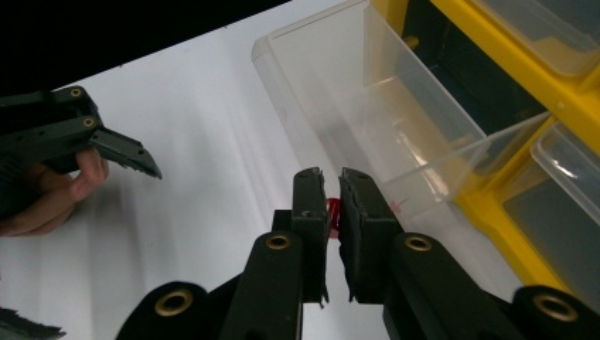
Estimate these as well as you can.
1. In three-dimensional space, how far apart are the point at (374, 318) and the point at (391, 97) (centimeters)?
16.0 cm
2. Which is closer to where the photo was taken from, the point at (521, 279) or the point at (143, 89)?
the point at (521, 279)
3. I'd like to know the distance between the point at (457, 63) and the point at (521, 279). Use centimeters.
15.9 cm
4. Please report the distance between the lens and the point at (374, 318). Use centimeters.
19.9 cm
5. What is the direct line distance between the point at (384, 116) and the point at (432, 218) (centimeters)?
9.8 cm
